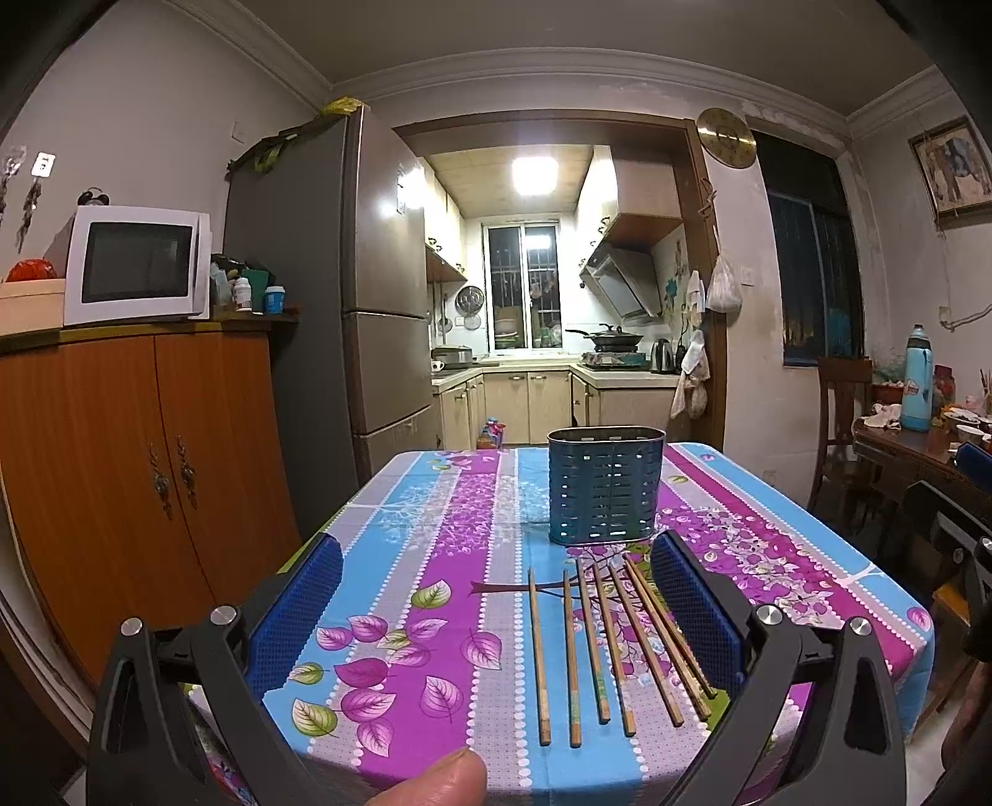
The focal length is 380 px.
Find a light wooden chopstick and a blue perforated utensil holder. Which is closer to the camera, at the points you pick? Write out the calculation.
Light wooden chopstick: pixel (649, 602), depth ~ 33.4 cm
Blue perforated utensil holder: pixel (604, 474), depth ~ 44.6 cm
Compare the depths: 33.4 < 44.6
Closer: light wooden chopstick
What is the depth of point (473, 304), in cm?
368.7
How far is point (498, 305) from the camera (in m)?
3.797
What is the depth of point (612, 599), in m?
0.354
